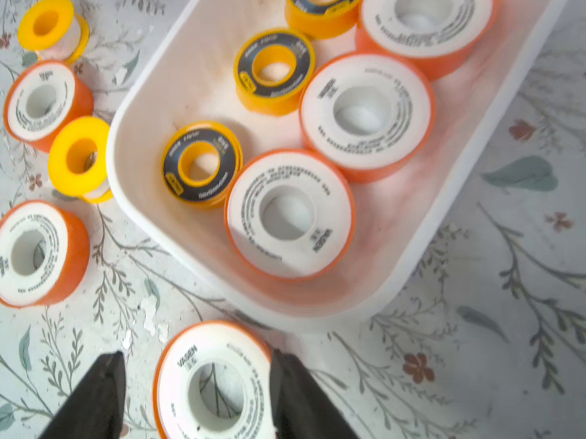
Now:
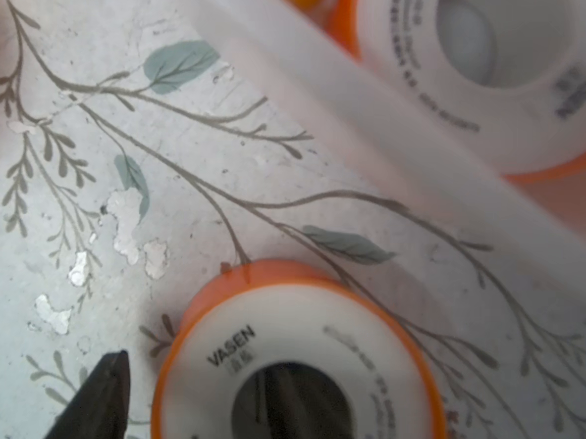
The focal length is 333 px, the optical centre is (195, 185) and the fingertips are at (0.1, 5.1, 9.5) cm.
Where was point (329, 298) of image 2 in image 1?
[229, 330]
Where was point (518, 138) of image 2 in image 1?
[298, 261]
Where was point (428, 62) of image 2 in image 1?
[258, 232]
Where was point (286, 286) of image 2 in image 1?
[210, 325]
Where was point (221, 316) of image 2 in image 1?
[182, 341]
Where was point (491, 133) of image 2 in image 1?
[287, 259]
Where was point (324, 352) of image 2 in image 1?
[227, 357]
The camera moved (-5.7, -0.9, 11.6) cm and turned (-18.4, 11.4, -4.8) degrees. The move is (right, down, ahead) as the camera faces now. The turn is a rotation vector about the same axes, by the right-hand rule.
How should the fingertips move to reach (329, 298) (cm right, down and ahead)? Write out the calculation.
Same point in image 1: (229, 330)
Lens distortion: small
With the camera's turn undone = (229, 330) rotated by (18.4, -11.4, 4.8) degrees = (155, 214)
Disparity in x = 155 - 329 = -174 px
Pixels from centre = 155 - 195 = -40 px
Depth = (focal length · move right - pixels from centre · move ahead) / disparity = (333 · (-5.7) - (-40) · 11.6) / (-174) = (-1898.1 - (-464)) / (-174) = -1434.1 / (-174) = 8.2 cm
Right of the camera ≈ 3.3 cm
Down from the camera ≈ 2.6 cm
Offset = (right, down, depth) - fingertips = (3.3, 2.6, 8.2) - (0.1, 5.1, 9.5) = (3.2, -2.5, -1.3) cm
Would closing now pinch that exact spot? no
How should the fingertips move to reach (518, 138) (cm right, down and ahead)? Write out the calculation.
Same point in image 1: (298, 261)
Lens distortion: small
With the camera's turn undone = (298, 261) rotated by (18.4, -11.4, 4.8) degrees = (225, 157)
Disparity in x = 225 - 518 = -293 px
Pixels from centre = 225 - 195 = 30 px
Depth = (focal length · move right - pixels from centre · move ahead) / disparity = (333 · (-5.7) - 30 · 11.6) / (-293) = (-1898.1 - 348) / (-293) = -2246.1 / (-293) = 7.7 cm
Right of the camera = (x - centre x) · depth / focal length = (518 - 195) · 7.7 / 333 = 7.5 cm
Down from the camera = (y - centre y) · depth / focal length = (138 - 185) · 7.7 / 333 = -1.1 cm
Offset = (right, down, depth) - fingertips = (7.5, -1.1, 7.7) - (0.1, 5.1, 9.5) = (7.4, -6.2, -1.8) cm
Would closing now pinch that exact spot? no
